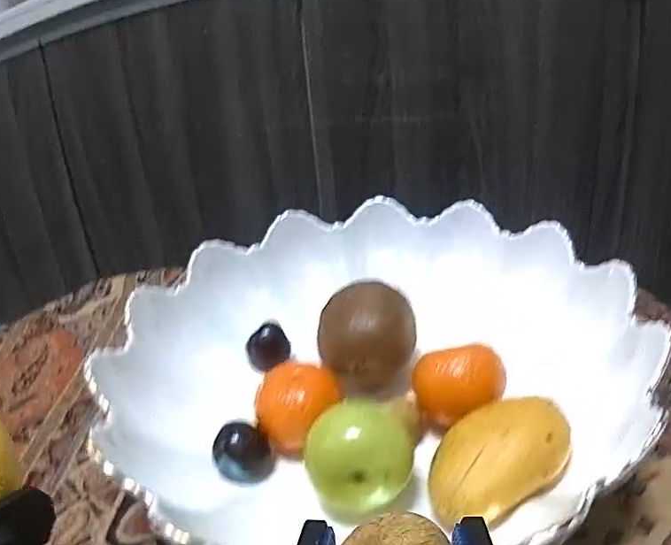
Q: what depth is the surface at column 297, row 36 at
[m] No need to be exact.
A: 0.68 m
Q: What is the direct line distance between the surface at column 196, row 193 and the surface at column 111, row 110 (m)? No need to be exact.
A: 0.19 m
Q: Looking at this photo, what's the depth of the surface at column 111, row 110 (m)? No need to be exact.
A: 0.75 m
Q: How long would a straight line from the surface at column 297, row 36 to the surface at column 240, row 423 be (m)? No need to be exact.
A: 0.58 m
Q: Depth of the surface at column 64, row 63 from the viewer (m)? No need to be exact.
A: 0.72 m
